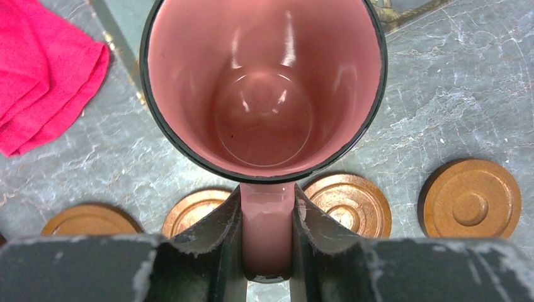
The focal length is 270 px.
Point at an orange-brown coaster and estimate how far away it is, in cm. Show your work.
Location: (346, 195)
Opposite edges: (322, 178), (390, 228)
Size in the image = √((390 − 322)² + (228 − 178)²) = 84 px
True size ≈ 9.2 cm
Distance from the camera = focal length × true size / size in the image = 270 × 9.2 / 84 = 29.6 cm
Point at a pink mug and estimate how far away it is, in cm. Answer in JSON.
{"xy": [264, 69], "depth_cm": 14.4}
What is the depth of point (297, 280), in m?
0.091
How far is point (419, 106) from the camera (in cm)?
28.9
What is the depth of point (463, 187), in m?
0.290
